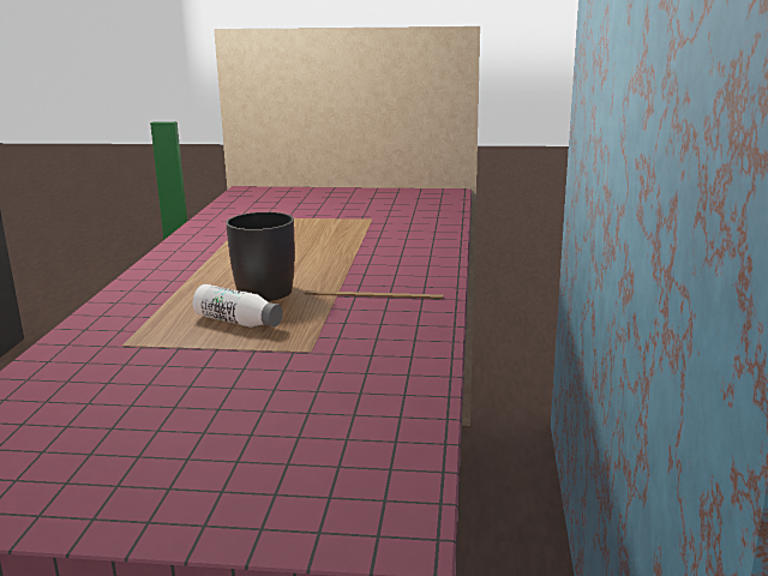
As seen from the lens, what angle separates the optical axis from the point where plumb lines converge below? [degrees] 70°
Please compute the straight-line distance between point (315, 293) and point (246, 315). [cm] 15.7 cm
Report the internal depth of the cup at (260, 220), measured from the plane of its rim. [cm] 10.2 cm
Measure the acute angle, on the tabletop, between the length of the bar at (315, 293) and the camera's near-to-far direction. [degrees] 82°
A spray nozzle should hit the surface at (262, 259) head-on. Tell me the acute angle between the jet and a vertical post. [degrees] 87°
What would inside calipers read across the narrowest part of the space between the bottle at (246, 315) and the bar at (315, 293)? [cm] 10.8 cm
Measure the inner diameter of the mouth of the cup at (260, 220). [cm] 9.2 cm
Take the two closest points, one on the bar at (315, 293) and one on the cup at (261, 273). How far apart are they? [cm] 2.0 cm
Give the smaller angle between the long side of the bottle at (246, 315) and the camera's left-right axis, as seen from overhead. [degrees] 30°
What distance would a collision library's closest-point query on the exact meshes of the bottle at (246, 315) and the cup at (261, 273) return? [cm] 4.5 cm
